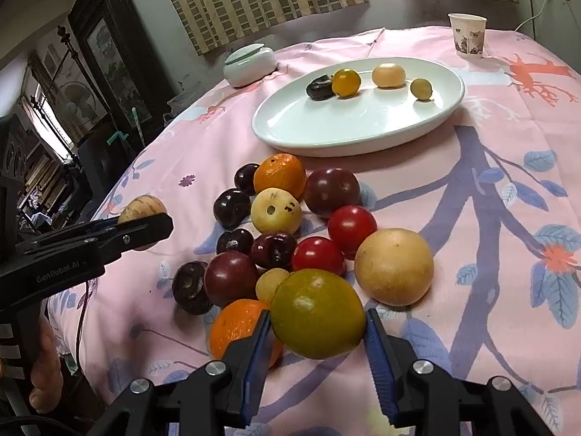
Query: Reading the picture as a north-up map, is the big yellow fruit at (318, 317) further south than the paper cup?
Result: yes
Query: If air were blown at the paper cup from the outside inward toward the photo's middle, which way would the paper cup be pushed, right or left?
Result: left
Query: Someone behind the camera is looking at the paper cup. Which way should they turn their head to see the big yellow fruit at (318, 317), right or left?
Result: left
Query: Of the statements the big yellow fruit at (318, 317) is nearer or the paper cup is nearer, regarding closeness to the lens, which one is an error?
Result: the paper cup is nearer
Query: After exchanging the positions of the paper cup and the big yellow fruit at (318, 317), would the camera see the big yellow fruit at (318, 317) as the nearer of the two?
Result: no
